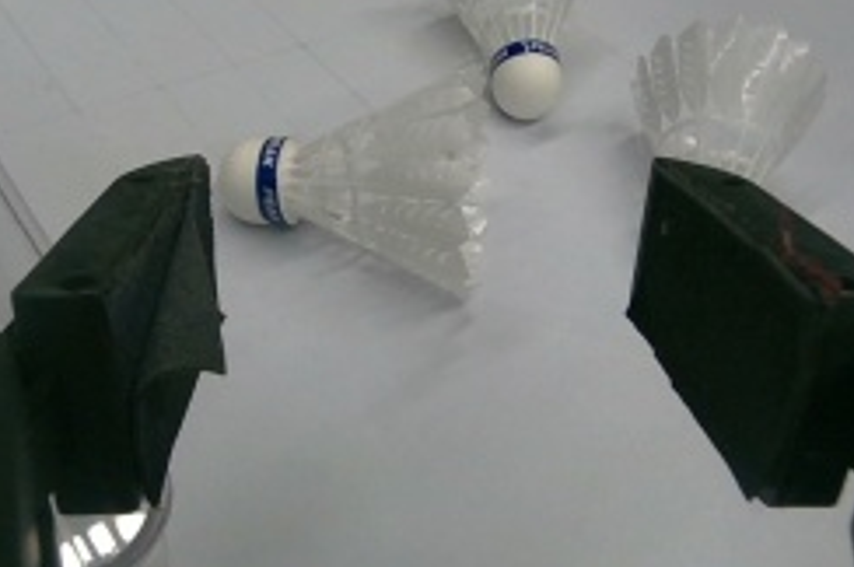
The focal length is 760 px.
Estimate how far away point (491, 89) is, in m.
0.28
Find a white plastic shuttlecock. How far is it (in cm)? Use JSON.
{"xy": [729, 85], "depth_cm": 23.8}
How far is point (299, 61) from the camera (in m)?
0.29
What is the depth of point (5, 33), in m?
0.28
